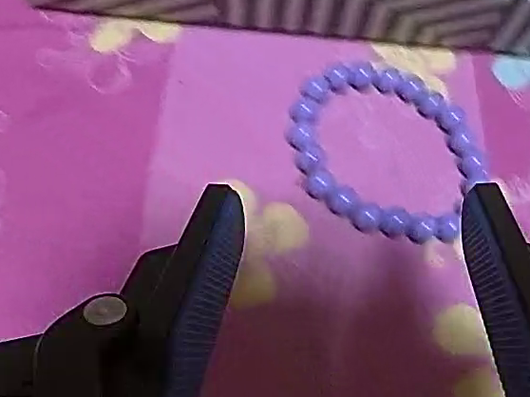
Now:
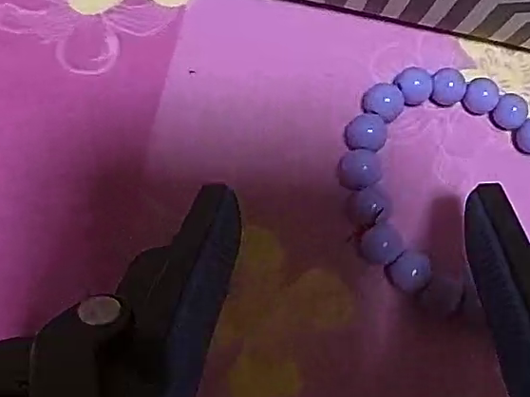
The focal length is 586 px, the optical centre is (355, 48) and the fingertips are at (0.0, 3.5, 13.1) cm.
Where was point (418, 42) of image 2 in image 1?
[340, 48]
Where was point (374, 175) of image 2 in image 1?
[312, 138]
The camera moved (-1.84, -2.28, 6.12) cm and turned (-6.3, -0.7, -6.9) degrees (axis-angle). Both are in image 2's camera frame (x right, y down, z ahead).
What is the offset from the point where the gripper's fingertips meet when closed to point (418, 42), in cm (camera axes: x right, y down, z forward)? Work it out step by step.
Same point in image 1: (340, 48)
Lens distortion: small
With the camera's turn undone = (340, 48) rotated by (6.3, 0.7, 6.9) degrees = (351, -18)
Disparity in x = 351 − 418 = -67 px
Pixels from centre = 351 − 355 = -4 px
Depth = (focal length × move right − pixels from centre × move ahead) / disparity = (586 × (-1.84) − (-4) × 6.12) / (-67) = (-1078.24 − (-24.48)) / (-67) = -1053.76 / (-67) = 15.7 cm
Right of the camera = (x − centre x) × depth / focal length = (418 − 355) × 15.7 / 586 = 1.7 cm
Down from the camera = (y − centre y) × depth / focal length = (42 − 48) × 15.7 / 586 = -0.2 cm
From the fingertips = (right, down, depth) − fingertips = (1.7, -0.2, 15.7) − (0.0, 3.5, 13.1) = (1.7, -3.7, 2.6) cm
Between the fingers? no
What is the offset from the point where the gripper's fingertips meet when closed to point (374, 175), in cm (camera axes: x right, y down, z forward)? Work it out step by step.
Same point in image 1: (312, 138)
Lens distortion: small
With the camera's turn undone = (312, 138) rotated by (6.3, 0.7, 6.9) degrees = (313, 68)
Disparity in y = 68 − 175 = -107 px
Pixels from centre = 68 − 48 = 20 px
Depth = (focal length × move down − pixels from centre × move ahead) / disparity = (586 × (-2.28) − 20 × 6.12) / (-107) = (-1336.08 − 122.4) / (-107) = -1458.48 / (-107) = 13.6 cm
Right of the camera = (x − centre x) × depth / focal length = (374 − 355) × 13.6 / 586 = 0.4 cm
Down from the camera = (y − centre y) × depth / focal length = (175 − 48) × 13.6 / 586 = 2.9 cm
From the fingertips = (right, down, depth) − fingertips = (0.4, 2.9, 13.6) − (0.0, 3.5, 13.1) = (0.4, -0.6, 0.5) cm
Between the fingers? maybe
